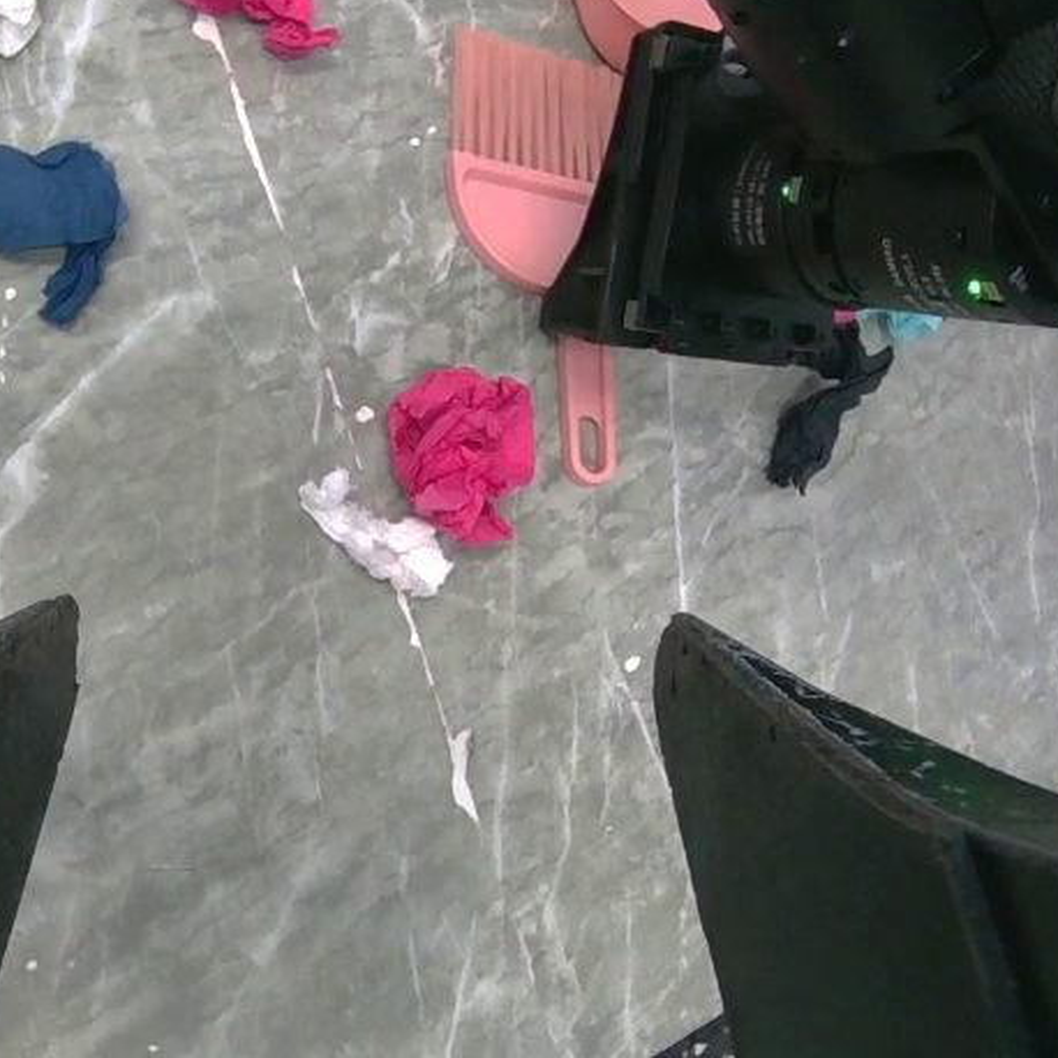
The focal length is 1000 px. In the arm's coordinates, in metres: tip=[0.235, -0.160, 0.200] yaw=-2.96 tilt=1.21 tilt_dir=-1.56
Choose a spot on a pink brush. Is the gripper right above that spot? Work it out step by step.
Pink brush: at (534, 172)
Where the gripper would land: (146, 721)
Error right in the image ≈ 0.137 m
Error up in the image ≈ 0.229 m
Image right, in the arm's axes = (cos(yaw), sin(yaw)) = (cos(-2.96), sin(-2.96)) = (-0.984, -0.181)
Image up, in the arm's axes = (-sin(yaw), cos(yaw)) = (0.181, -0.984)
Move = error right × image right + error up × image up = 0.137 × (-0.984, -0.181) + 0.229 × (0.181, -0.984) = (-0.093, -0.250) m
Goal = tip + move = (0.235, -0.160) + (-0.093, -0.250) = (0.142, -0.410) m
Distance to move = √((-0.093)² + (-0.250)²) = 0.267 m
Lined up (within 0.02 m)? 0.267 ≥ 0.02, so no
